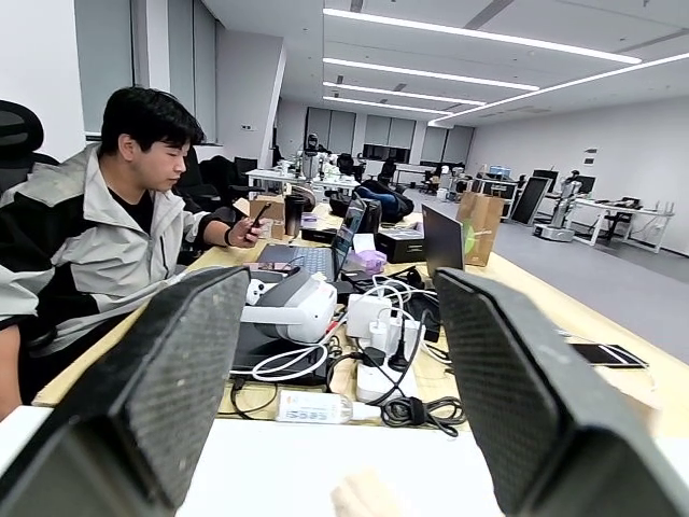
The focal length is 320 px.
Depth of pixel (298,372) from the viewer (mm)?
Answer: About 492 mm.
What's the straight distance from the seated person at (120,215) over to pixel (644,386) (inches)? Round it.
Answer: They're about 47 in apart.
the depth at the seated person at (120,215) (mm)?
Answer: Approximately 820 mm.
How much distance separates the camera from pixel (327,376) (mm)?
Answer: Looks like 510 mm.
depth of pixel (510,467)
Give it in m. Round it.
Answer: I'd say 0.06 m.
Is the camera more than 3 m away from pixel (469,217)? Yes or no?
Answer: No
